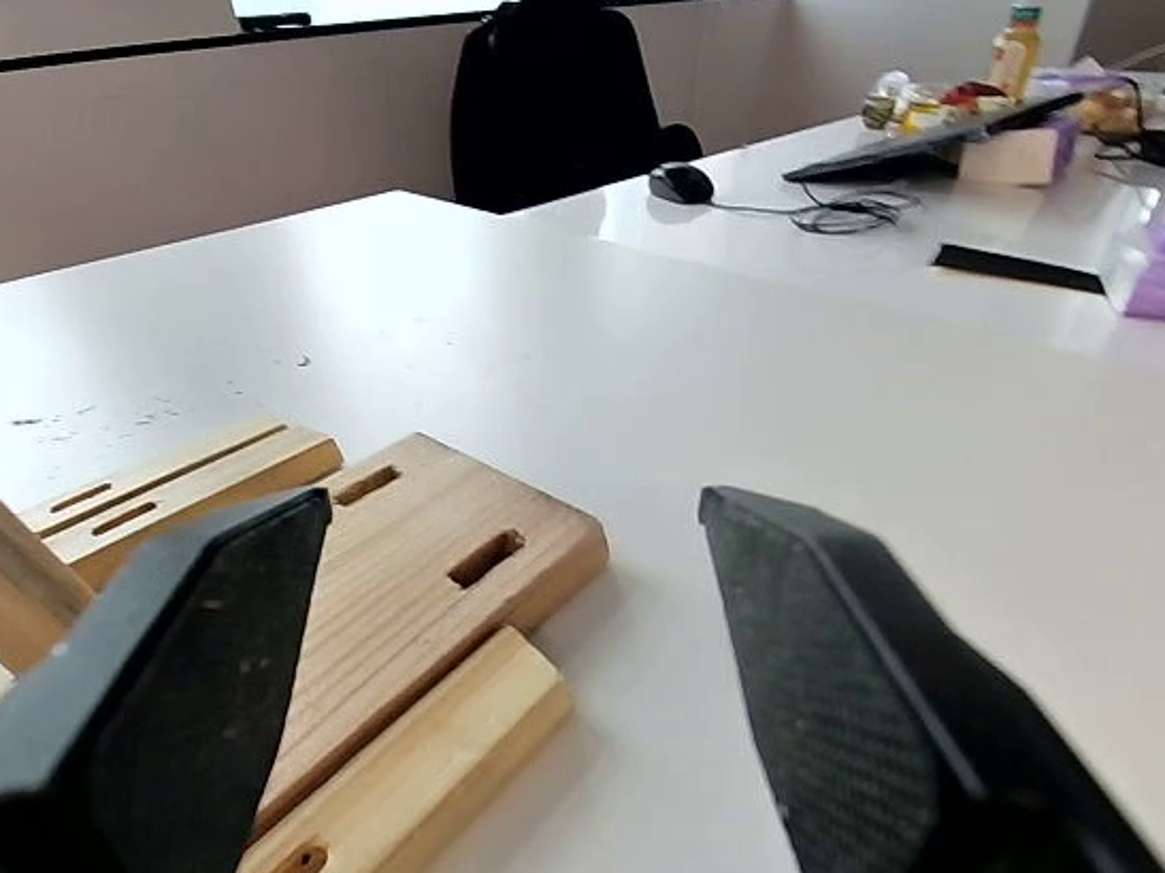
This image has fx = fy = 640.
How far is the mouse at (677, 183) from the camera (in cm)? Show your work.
Actual size ≈ 7.8 cm
Opposite edges: (650, 183), (710, 183)
Apparent size = 710 - 650 = 60 px
Depth = focal length · actual size / apparent size = 640 · 7.8 / 60 = 83.2 cm
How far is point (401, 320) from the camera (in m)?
0.56
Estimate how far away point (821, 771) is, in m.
0.07
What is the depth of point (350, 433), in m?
0.41
